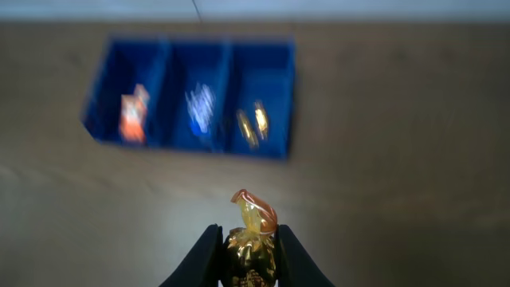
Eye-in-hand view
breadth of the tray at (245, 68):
168 millimeters.
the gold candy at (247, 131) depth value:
423 millimeters.
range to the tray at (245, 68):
438 millimeters.
